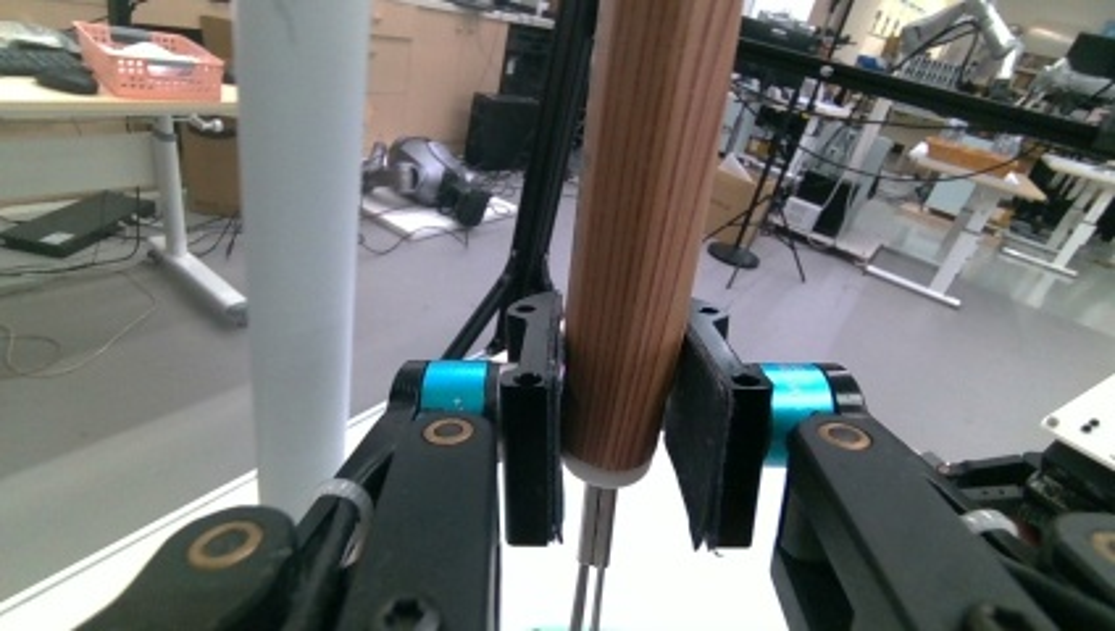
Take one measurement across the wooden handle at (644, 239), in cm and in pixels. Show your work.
True size: about 1.8 cm
Edges: (578, 231), (698, 247)
Size in the image = sqrt((698 - 578)^2 + (247 - 231)^2) = 121 px
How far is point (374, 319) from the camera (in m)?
1.767
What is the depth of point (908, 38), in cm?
339.7
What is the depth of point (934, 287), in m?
3.075
